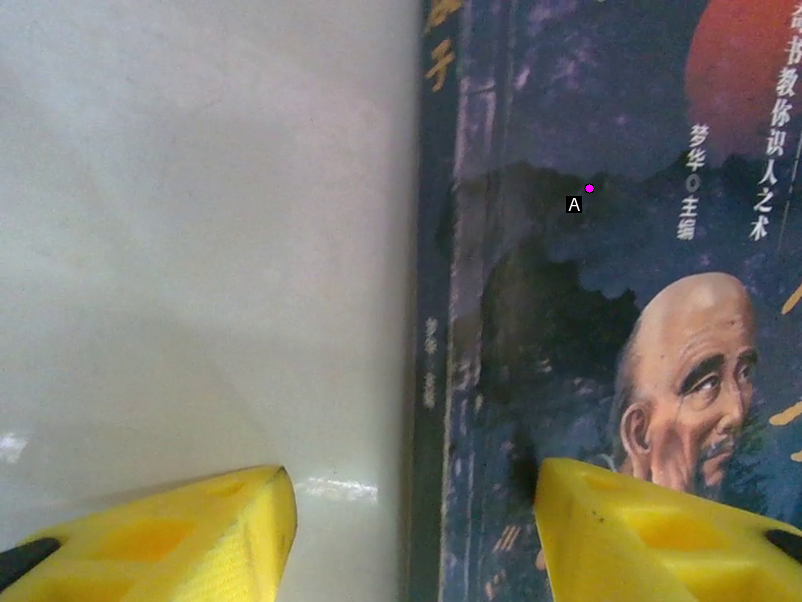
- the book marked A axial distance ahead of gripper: 1.7 centimeters
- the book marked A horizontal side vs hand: right
